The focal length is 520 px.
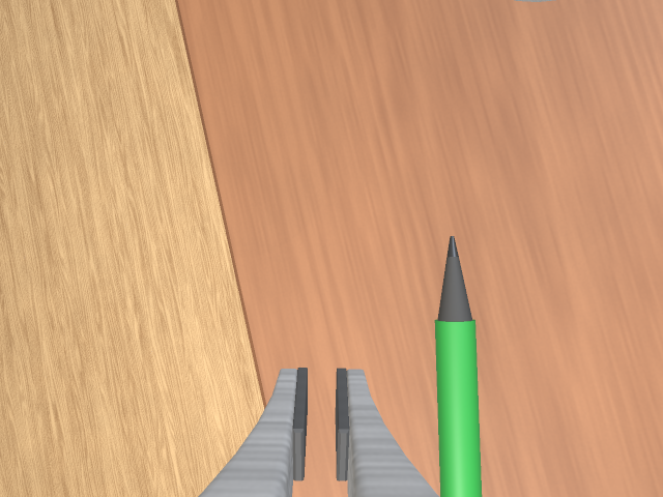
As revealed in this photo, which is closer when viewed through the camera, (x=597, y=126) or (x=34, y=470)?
(x=597, y=126)

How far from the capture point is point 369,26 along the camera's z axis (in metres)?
0.159

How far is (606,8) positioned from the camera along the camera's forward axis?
0.464ft

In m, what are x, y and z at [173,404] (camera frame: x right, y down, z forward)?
(-0.273, 0.269, 0.904)

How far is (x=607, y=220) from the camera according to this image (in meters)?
0.139

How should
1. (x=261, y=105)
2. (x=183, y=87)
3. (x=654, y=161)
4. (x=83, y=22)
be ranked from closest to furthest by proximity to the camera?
(x=654, y=161) → (x=261, y=105) → (x=183, y=87) → (x=83, y=22)

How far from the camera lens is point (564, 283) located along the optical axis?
0.464 feet

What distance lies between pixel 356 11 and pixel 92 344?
94.1 cm

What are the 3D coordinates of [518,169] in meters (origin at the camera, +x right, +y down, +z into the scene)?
(0.052, -0.022, 0.146)

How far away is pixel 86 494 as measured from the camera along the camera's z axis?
0.942 m

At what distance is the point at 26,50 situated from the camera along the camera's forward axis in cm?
102.2

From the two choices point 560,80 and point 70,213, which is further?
point 70,213

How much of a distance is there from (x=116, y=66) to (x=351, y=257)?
0.964 m

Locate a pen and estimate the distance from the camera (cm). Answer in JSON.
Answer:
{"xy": [457, 386], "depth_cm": 13.7}

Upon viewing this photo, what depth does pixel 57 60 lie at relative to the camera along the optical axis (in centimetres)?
100.2

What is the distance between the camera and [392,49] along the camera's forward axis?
157mm

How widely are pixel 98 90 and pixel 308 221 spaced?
0.960 meters

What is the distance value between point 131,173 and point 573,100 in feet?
3.007
